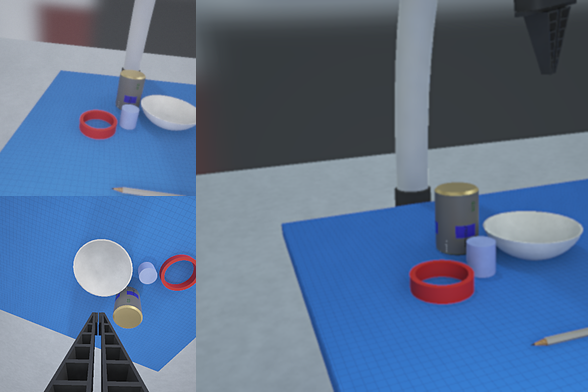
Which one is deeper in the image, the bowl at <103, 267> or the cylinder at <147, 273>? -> bowl
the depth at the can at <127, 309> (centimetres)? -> 33.8
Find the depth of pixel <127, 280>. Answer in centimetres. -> 37.9
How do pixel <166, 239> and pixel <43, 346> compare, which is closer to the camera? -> pixel <166, 239>
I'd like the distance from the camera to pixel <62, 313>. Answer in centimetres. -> 53.2
